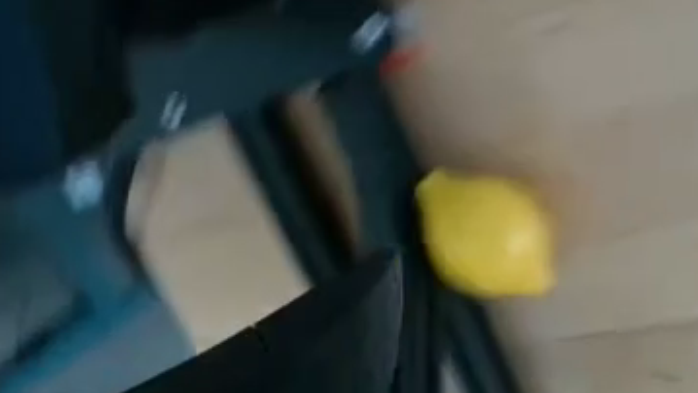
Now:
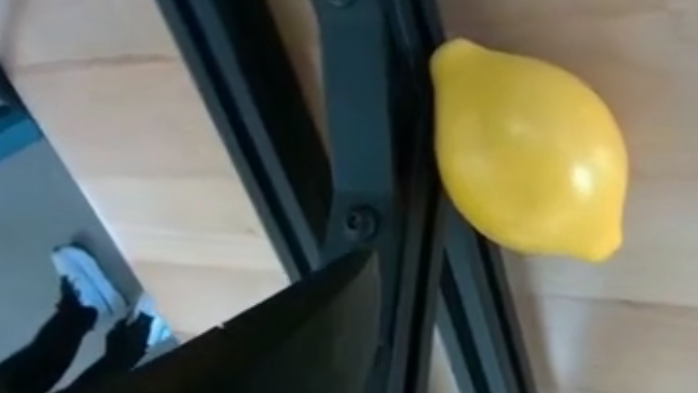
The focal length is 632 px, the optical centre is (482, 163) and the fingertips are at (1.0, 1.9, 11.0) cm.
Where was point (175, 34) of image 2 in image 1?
[262, 195]
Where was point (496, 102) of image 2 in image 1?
[461, 208]
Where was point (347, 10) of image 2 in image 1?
[364, 166]
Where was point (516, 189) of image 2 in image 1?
[478, 258]
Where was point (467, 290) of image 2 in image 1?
[465, 335]
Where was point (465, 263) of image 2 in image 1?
[461, 318]
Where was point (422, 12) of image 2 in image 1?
[410, 162]
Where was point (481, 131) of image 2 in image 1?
[453, 227]
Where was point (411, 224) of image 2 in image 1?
[417, 300]
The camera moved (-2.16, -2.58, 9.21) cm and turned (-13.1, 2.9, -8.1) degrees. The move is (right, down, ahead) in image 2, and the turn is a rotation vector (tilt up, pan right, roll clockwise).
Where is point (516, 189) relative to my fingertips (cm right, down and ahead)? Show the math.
Match in image 1: (478, 258)
Lens distortion: small
With the camera's turn undone = (478, 258) rotated by (13.1, -2.9, 8.1) degrees = (443, 109)
Parallax in y = 109 − 189 = -80 px
Pixels from centre = 109 − 163 = -54 px
Depth = (focal length × move down − pixels from centre × move ahead) / parallax = (632 × (-2.58) − (-54) × 9.21) / (-80) = (-1630.56 − (-497.34)) / (-80) = -1133.22 / (-80) = 14.2 cm
Right of the camera = (x − centre x) × depth / focal length = (516 − 482) × 14.2 / 632 = 0.8 cm
Down from the camera = (y − centre y) × depth / focal length = (189 − 163) × 14.2 / 632 = 0.6 cm
Offset = (right, down, depth) − fingertips = (0.8, 0.6, 14.2) − (1.0, 1.9, 11.0) = (-0.2, -1.3, 3.2) cm
Between the fingers? no
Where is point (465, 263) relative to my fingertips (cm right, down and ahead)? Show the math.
Match in image 1: (461, 318)
Lens distortion: small
With the camera's turn undone = (461, 318) rotated by (13.1, -2.9, 8.1) degrees = (419, 165)
Parallax in y = 165 − 263 = -98 px
Pixels from centre = 165 − 163 = 2 px
Depth = (focal length × move down − pixels from centre × move ahead) / parallax = (632 × (-2.58) − 2 × 9.21) / (-98) = (-1630.56 − 18.42) / (-98) = -1648.98 / (-98) = 16.8 cm
Right of the camera = (x − centre x) × depth / focal length = (465 − 482) × 16.8 / 632 = -0.5 cm
Down from the camera = (y − centre y) × depth / focal length = (263 − 163) × 16.8 / 632 = 2.7 cm
Offset = (right, down, depth) − fingertips = (-0.5, 2.7, 16.8) − (1.0, 1.9, 11.0) = (-1.5, 0.8, 5.8) cm
Between the fingers? no
